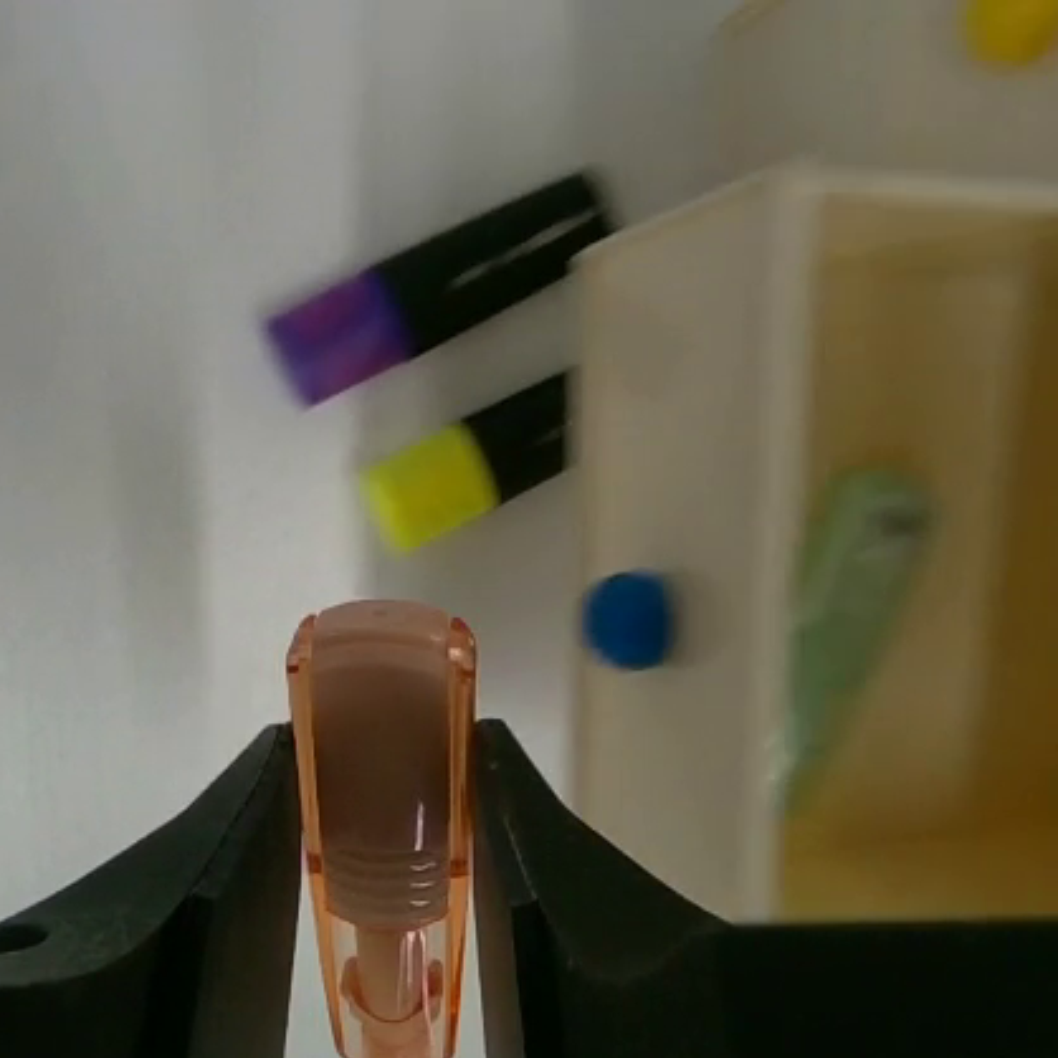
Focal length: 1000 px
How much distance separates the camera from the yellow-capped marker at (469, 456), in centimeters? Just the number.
28.2
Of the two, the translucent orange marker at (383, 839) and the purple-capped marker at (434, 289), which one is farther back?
purple-capped marker
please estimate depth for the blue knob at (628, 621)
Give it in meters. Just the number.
0.188
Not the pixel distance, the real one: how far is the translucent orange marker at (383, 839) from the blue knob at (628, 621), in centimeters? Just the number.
7.0
